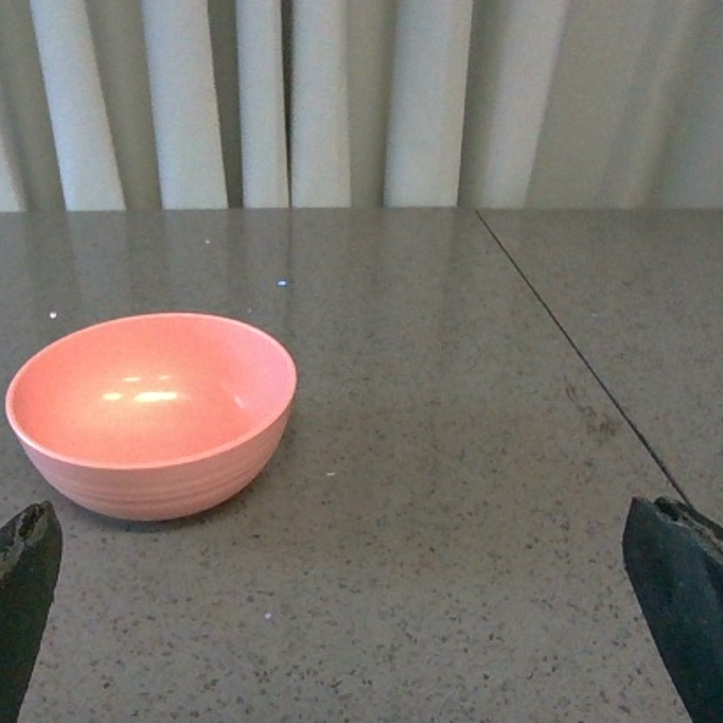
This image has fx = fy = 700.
The range from the camera to the deep round pink bowl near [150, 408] is 39 cm.
